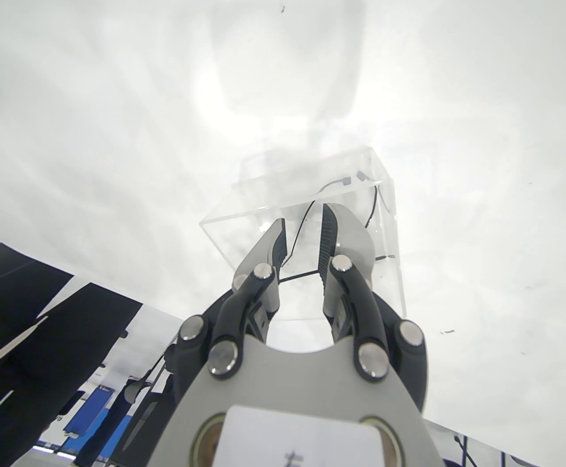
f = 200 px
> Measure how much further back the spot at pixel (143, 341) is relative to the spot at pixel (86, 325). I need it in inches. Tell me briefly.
Close to 61.1in.
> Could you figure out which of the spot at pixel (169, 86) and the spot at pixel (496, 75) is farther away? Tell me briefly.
The spot at pixel (169, 86) is further.
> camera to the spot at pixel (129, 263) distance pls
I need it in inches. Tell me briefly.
Roughly 8.2in from the viewpoint.
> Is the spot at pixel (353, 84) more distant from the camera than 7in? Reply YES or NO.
NO
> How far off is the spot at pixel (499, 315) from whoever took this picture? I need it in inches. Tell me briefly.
Depth: 6.5in.
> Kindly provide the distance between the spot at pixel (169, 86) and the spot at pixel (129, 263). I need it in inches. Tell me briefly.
Estimated: 7.5in.
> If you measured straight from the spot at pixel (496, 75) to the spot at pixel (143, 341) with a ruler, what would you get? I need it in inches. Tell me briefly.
Around 115.4in.
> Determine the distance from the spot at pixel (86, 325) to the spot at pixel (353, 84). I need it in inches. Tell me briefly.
It comes to 30.2in.
